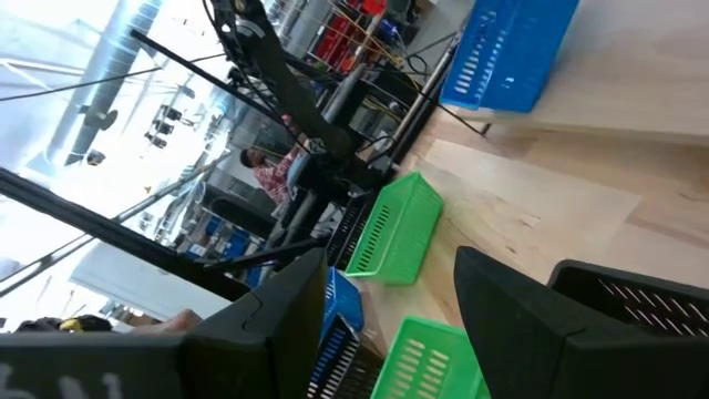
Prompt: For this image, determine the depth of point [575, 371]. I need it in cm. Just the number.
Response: 5.5

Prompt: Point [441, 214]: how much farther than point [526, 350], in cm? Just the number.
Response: 43.0

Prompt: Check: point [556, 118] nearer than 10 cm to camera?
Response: No.

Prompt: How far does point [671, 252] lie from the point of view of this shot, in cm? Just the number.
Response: 21.3

